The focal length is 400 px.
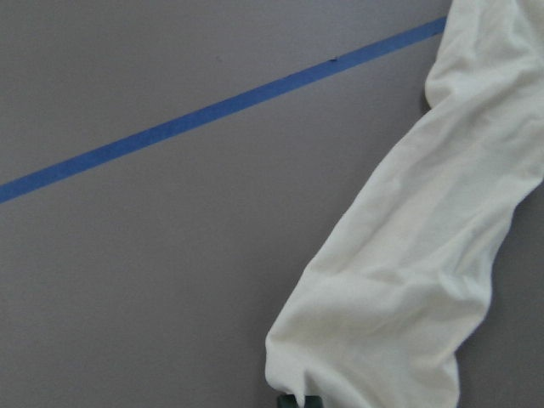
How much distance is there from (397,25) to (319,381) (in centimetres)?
20.7

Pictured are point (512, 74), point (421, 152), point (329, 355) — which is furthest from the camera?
point (512, 74)

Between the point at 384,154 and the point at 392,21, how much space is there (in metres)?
0.09

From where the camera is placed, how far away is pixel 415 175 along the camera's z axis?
19.5 centimetres

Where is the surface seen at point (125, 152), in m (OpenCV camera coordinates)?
(-0.078, -0.028, 0.209)

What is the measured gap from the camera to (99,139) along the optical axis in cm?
21.1

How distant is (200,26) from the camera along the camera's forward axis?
239 millimetres

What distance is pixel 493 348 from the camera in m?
0.18

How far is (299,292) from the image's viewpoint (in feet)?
0.58

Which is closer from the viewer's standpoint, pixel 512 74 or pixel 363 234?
pixel 363 234

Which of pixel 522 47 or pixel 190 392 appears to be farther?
pixel 522 47

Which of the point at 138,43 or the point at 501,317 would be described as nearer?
the point at 501,317

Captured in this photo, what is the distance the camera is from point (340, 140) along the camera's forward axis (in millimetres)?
214

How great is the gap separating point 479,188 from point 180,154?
15.3cm

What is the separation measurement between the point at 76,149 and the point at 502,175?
0.726 ft

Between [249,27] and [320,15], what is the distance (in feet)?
0.15

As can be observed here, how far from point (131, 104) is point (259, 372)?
15.5 cm

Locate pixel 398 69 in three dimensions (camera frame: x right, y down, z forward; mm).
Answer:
(73, -80, 230)

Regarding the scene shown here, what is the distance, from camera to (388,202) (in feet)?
0.62

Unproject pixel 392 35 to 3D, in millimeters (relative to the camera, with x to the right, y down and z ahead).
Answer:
(72, -103, 239)

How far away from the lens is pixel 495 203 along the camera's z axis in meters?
0.19

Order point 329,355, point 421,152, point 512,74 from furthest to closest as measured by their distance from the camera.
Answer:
point 512,74 → point 421,152 → point 329,355

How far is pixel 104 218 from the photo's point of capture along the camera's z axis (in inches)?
7.72
